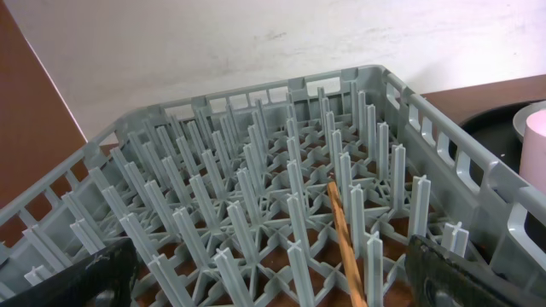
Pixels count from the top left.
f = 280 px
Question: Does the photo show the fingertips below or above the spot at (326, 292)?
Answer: above

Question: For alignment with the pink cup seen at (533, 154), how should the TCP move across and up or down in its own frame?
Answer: 24.6cm right, then 4.3cm down

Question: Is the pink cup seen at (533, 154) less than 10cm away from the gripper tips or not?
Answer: nope

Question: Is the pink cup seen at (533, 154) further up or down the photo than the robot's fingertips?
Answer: up

